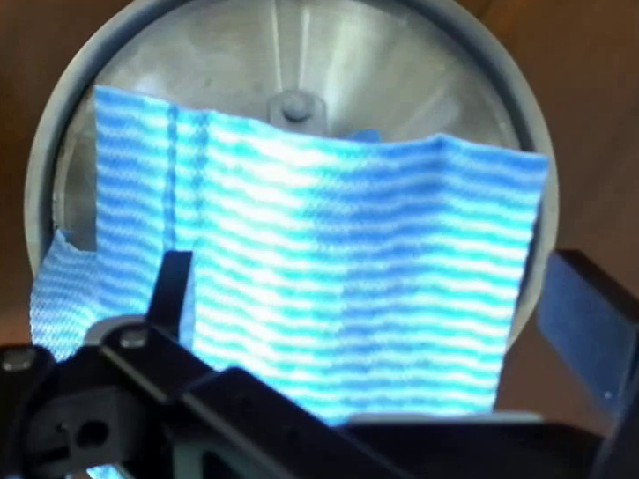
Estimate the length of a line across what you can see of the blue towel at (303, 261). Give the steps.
Real span ~ 12.3 cm
Opposite edges: (97, 219), (515, 305)
Span in pixels = sqrt((515 - 97)**2 + (305 - 219)**2) = 427 px
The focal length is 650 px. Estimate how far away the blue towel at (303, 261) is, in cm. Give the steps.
Distance from the camera = focal length * real span / span in pixels = 650 * 12.3 / 427 = 18.7 cm
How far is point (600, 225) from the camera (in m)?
0.243
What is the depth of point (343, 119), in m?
0.228
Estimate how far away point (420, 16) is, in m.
0.219
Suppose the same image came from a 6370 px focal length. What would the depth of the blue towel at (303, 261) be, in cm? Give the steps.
Distance from the camera = focal length * real span / span in pixels = 6370 * 12.3 / 427 = 183.5 cm
